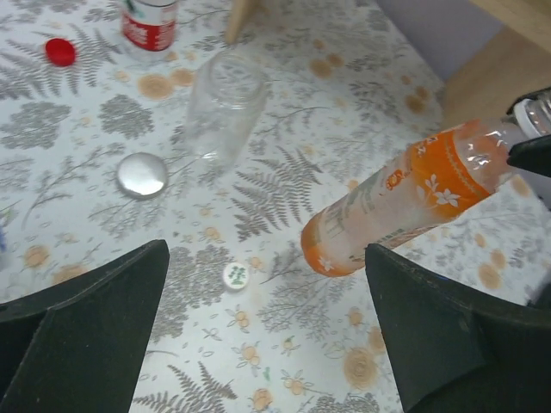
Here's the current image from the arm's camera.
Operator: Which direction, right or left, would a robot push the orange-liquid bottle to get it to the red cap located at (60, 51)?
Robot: left
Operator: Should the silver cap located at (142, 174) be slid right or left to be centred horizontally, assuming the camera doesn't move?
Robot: right
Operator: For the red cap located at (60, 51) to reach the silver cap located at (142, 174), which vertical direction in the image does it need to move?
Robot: down
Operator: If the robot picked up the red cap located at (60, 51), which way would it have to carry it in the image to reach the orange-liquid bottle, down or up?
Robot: down
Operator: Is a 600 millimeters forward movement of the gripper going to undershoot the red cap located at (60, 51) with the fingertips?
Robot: no
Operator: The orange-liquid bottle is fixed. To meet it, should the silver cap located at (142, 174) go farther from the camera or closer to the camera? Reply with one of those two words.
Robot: closer
